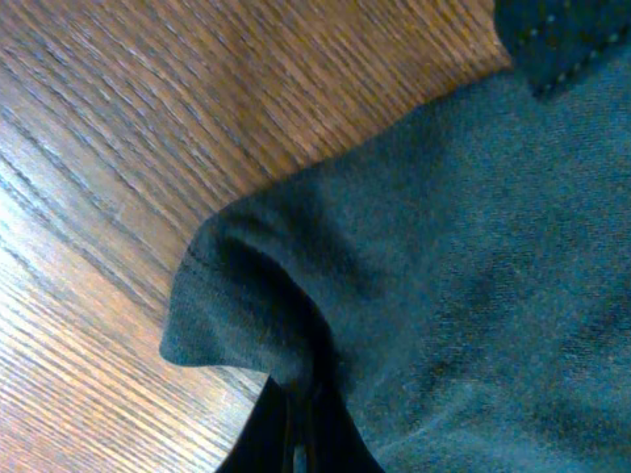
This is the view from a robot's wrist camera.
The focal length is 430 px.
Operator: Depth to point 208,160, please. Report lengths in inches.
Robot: roughly 3.3 inches
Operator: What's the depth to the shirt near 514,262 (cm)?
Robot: roughly 9.2 centimetres
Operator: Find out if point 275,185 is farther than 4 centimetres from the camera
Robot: yes
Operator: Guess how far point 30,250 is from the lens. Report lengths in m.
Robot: roughly 0.087 metres
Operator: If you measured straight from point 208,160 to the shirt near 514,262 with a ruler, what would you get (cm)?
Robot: roughly 6.7 centimetres
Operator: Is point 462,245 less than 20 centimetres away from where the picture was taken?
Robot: yes
